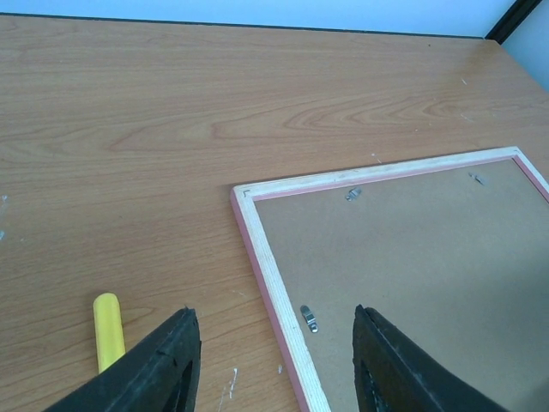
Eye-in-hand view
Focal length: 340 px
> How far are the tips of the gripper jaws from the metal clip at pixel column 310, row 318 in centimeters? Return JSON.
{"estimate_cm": 20.2}
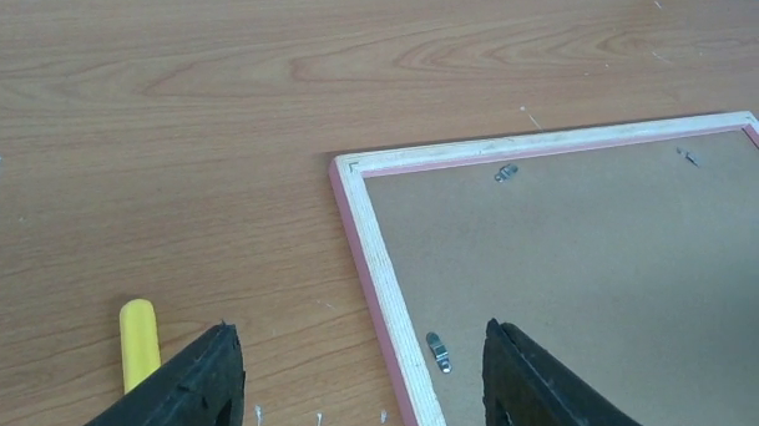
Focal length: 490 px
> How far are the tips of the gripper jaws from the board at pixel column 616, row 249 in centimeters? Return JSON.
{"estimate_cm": 32.9}
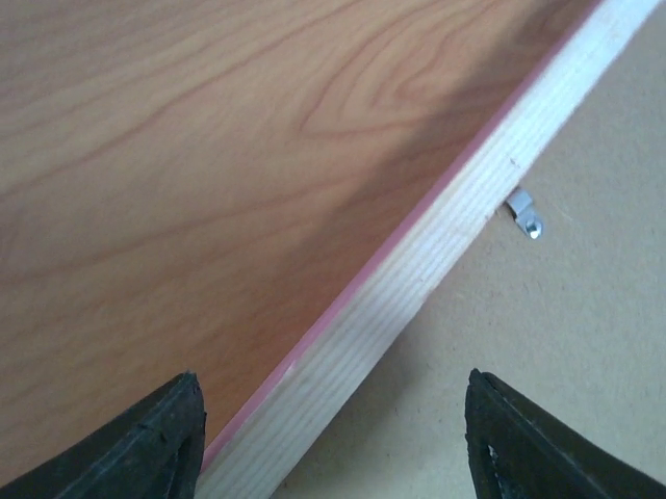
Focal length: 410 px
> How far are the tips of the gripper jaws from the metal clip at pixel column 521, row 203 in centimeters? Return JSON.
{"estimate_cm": 8.8}
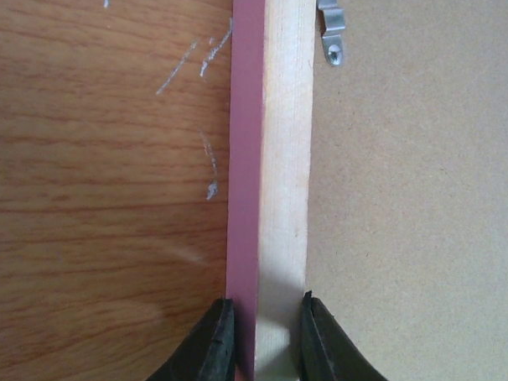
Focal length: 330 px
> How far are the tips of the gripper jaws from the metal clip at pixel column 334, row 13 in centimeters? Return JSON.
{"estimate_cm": 9.6}
